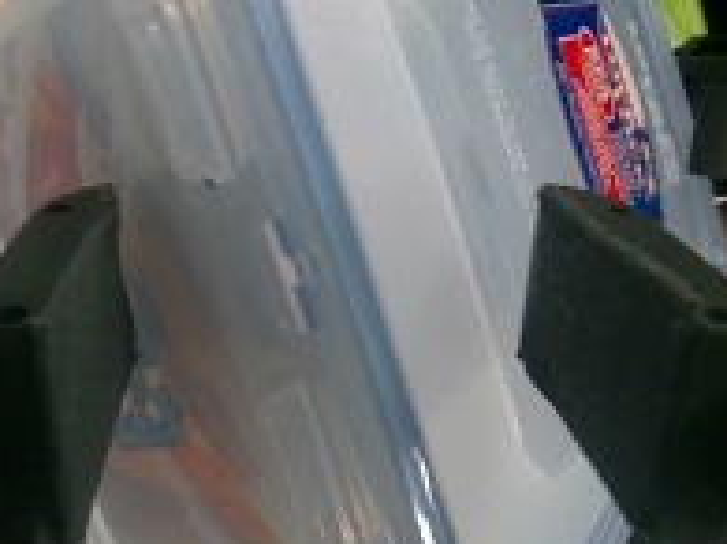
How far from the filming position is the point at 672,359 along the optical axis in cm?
7.1

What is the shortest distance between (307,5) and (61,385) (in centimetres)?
4.6

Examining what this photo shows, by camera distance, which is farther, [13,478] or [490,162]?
[490,162]

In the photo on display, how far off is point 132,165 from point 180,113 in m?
0.010

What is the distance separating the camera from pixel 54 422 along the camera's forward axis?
0.065m

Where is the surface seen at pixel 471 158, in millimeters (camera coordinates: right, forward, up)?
(13, 105, 14)

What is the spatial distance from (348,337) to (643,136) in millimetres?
121

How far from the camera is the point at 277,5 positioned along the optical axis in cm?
7.4

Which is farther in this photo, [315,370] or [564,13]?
[564,13]

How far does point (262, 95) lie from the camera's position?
73 mm

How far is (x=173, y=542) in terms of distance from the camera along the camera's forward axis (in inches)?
4.34

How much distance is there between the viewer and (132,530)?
11.6 centimetres

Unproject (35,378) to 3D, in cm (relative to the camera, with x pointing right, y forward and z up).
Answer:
(-2.7, 6.4, -0.9)

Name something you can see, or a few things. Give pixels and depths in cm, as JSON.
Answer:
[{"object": "end latch", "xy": [233, 221], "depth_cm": 7.7}]

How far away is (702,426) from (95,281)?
0.057 meters

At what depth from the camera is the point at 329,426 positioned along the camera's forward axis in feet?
0.261

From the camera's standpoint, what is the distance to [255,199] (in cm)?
7.5

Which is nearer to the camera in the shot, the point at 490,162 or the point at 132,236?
the point at 132,236
